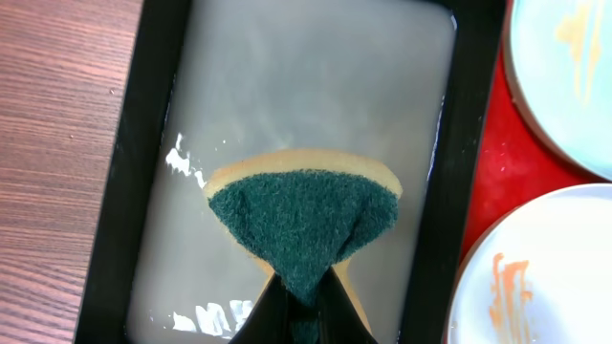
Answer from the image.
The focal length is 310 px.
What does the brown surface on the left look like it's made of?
wood
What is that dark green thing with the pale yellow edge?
a sponge
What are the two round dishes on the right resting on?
a red surface
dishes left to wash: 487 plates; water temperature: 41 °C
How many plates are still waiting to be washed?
There are 487 plates left to wash.
Which has the lower depth value, the mint plate at <564, 76> or the green-and-yellow sponge at <301, 215>?
The green-and-yellow sponge.
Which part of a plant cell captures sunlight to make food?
the chloroplast
I'd like the distance from the camera to the surface at <502, 130>. Report lengths in inches.
8.0 inches.
How far is the green-and-yellow sponge at <301, 215> to the mint plate at <564, 76> in inches?
8.6 inches.
